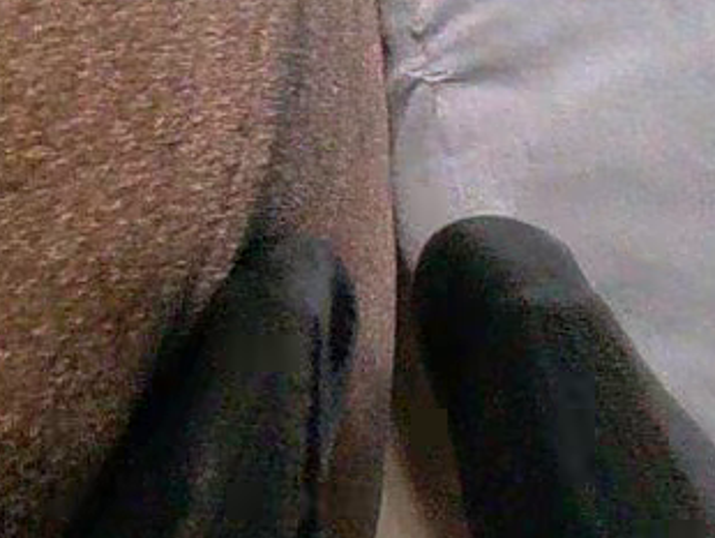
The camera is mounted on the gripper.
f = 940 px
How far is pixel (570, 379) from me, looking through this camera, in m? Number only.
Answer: 0.071
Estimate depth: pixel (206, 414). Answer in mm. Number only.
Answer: 65
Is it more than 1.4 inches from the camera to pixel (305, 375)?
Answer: yes
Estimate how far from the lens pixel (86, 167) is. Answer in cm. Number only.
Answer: 6.2
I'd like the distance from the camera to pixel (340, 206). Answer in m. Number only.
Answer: 0.112
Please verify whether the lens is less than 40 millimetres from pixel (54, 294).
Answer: no
